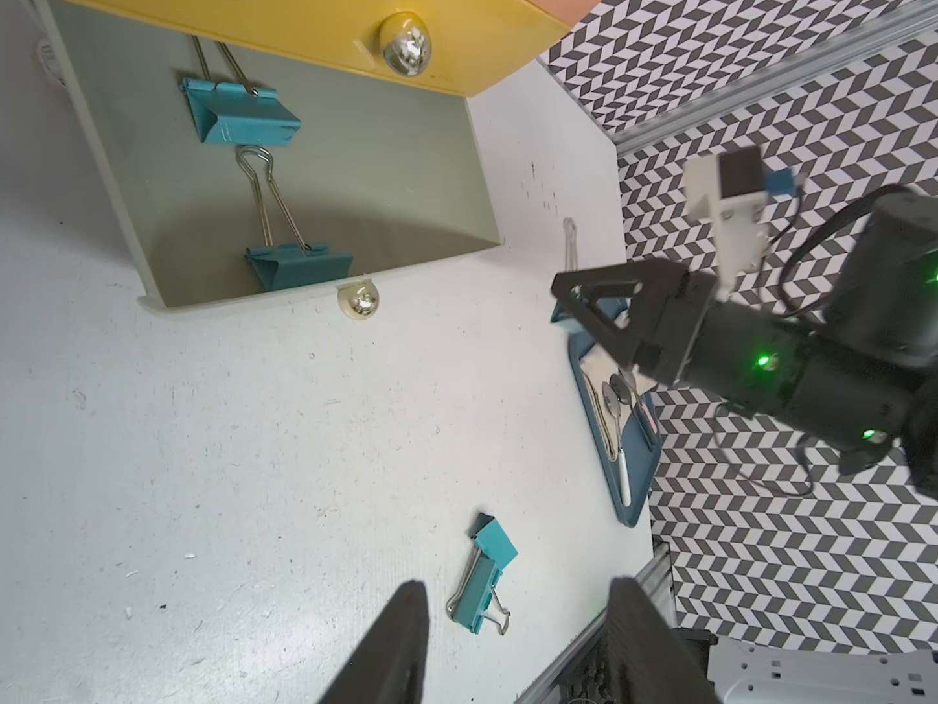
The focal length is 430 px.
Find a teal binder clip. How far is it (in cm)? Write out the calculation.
Position in the image: (238, 113)
Edge pixels: (198, 135), (248, 81)
Span in the image = sqrt((248 - 198)^2 + (135 - 81)^2) = 74 px
Real span ≈ 4.3 cm
Distance from the camera = focal length * real span / span in the image = 430 * 4.3 / 74 = 25.0 cm
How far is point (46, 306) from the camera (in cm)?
19.4
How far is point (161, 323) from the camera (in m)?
0.227
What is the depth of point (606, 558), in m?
0.611
